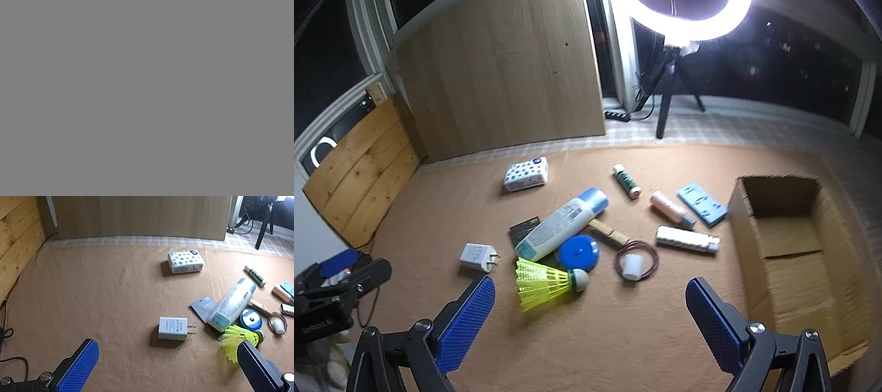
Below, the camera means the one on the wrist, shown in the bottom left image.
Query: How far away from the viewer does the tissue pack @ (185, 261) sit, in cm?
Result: I'd estimate 36.3 centimeters.
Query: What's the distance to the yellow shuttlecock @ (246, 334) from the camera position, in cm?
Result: Somewhere near 23.9 centimeters.
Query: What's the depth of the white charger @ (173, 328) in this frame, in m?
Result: Roughly 0.265 meters.
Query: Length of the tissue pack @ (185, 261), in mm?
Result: About 81 millimeters, I think.
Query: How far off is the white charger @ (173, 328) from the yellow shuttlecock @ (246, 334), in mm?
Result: Close to 118 millimeters.
